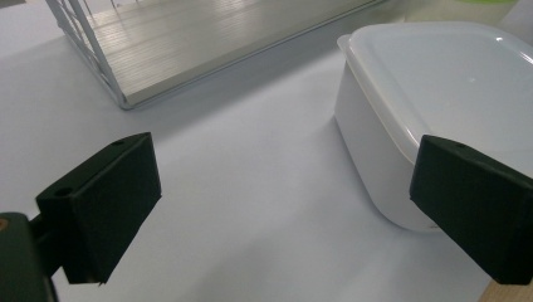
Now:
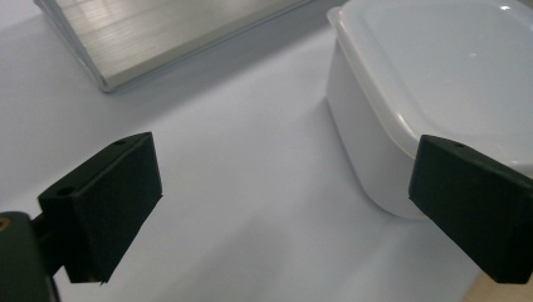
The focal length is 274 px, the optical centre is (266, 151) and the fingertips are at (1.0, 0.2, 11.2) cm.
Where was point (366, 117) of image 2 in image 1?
[375, 134]
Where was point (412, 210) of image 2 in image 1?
[423, 224]
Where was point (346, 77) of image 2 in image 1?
[354, 95]
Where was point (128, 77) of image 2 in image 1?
[147, 95]
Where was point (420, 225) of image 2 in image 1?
[431, 238]
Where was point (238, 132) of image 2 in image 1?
[250, 148]
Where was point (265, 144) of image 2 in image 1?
[276, 159]
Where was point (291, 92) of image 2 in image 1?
[301, 111]
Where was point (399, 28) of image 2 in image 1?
[403, 54]
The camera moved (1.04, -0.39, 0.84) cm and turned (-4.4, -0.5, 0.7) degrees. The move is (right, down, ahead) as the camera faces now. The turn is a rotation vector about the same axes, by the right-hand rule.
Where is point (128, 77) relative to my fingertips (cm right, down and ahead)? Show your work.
Match in image 1: (147, 95)
Lens distortion: small
Corrected for the turn = (147, 95) rotated by (4.4, 0.5, -0.7) degrees = (147, 74)
Disparity in x = 147 - 128 = 19 px
Pixels from centre = 147 - 266 = -119 px
Depth = (focal length * move right - pixels from centre * move ahead) / disparity = (274 * 1.04 - (-119) * 0.84) / 19 = (284.96 - (-99.96)) / 19 = 384.92 / 19 = 20.3 cm
Right of the camera = (x - centre x) * depth / focal length = (128 - 266) * 20.3 / 274 = -10.2 cm
Down from the camera = (y - centre y) * depth / focal length = (77 - 151) * 20.3 / 274 = -5.5 cm
From the fingertips = (right, down, depth) - fingertips = (-10.2, -5.5, 20.3) - (1.0, 0.2, 11.2) = (-11.2, -5.7, 9.1) cm
Between the fingers? no
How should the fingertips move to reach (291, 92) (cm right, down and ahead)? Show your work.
Match in image 1: (301, 111)
Lens distortion: small, but the shift is too small to rely on once the turn is undone
Estimated depth: about 20.7 cm
Right of the camera = (x - centre x) * depth / focal length = (291 - 266) * 20.7 / 274 = 1.9 cm
Down from the camera = (y - centre y) * depth / focal length = (92 - 151) * 20.7 / 274 = -4.5 cm
From the fingertips = (right, down, depth) - fingertips = (1.9, -4.5, 20.7) - (1.0, 0.2, 11.2) = (0.9, -4.7, 9.5) cm
Between the fingers? no
